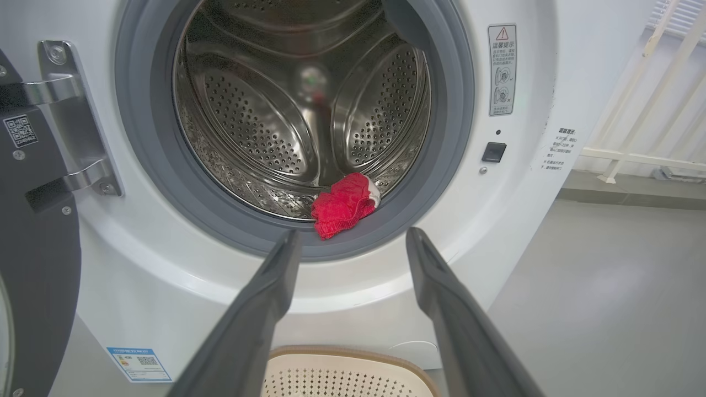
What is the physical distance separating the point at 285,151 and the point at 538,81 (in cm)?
51.2

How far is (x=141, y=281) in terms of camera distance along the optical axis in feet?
1.001

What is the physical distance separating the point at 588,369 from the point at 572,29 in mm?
702

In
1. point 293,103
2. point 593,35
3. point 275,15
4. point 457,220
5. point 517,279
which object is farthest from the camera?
point 517,279

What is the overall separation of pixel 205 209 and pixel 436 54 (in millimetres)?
280

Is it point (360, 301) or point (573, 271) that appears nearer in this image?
point (360, 301)

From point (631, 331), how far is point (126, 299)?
1.069 m

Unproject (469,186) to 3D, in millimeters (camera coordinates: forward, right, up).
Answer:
(312, 136, 7)

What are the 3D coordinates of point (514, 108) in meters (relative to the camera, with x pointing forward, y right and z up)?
(0.267, 0.163, 0.086)

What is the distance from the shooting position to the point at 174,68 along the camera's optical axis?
247 mm

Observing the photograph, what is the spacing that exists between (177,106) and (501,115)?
0.336 m

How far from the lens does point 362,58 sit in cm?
52.0

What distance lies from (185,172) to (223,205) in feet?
0.196

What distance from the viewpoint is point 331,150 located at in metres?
0.644

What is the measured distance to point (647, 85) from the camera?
1164 mm

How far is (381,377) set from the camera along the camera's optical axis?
412mm

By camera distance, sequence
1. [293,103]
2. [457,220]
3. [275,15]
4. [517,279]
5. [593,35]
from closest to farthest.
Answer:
[593,35] < [457,220] < [275,15] < [293,103] < [517,279]

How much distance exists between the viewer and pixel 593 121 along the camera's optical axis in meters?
0.264

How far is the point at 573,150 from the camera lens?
0.919ft

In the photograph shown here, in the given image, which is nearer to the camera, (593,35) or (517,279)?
(593,35)

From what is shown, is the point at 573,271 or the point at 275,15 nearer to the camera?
the point at 275,15

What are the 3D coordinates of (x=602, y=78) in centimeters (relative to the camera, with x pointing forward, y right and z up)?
(24.1, 23.5, 10.9)

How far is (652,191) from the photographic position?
1304mm
